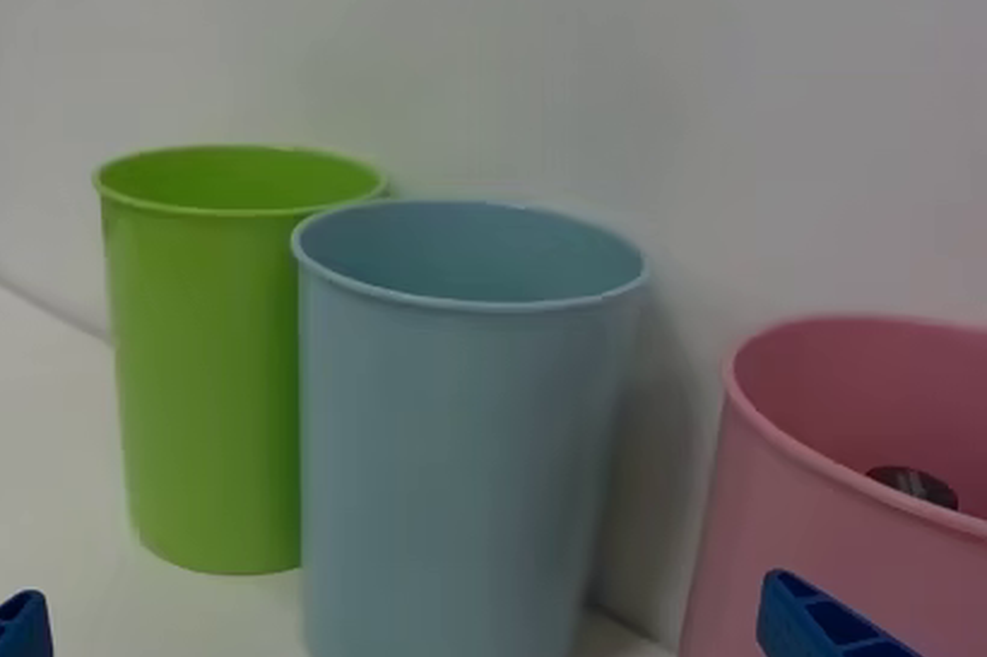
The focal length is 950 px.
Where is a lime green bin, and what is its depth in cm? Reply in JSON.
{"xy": [203, 277], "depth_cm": 47.3}
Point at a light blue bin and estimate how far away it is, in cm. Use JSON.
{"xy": [458, 407], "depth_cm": 38.0}
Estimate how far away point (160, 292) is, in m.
0.48
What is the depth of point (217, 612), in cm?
52.2
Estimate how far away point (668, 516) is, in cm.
49.7
